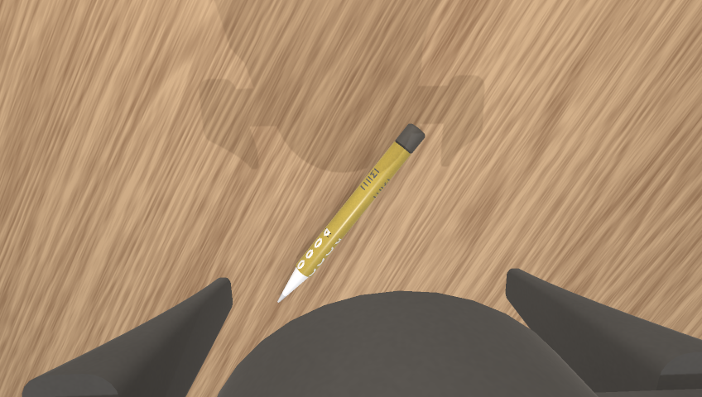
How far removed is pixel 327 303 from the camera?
202mm

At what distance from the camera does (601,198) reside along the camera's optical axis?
0.187 m

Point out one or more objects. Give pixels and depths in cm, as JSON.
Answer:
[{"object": "marker", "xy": [355, 206], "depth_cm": 17.8}]

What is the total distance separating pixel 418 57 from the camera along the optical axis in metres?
0.174

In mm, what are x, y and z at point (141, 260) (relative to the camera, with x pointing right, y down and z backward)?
(-127, 38, -198)

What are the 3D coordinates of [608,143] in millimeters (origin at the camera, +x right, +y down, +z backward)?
(144, -31, -181)

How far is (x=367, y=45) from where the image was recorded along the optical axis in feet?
0.567

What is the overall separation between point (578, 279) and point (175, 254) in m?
0.245

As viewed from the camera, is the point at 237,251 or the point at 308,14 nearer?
the point at 308,14

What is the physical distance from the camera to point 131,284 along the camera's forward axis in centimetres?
20.1

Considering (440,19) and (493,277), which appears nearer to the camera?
(440,19)

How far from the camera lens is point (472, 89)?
0.579 ft

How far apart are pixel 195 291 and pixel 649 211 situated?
0.274 m

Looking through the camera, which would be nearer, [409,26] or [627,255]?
[409,26]

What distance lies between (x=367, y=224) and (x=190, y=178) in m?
0.106

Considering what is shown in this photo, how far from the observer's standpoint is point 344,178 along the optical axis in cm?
18.7

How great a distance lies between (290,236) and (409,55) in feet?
0.399

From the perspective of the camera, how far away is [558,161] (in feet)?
0.602
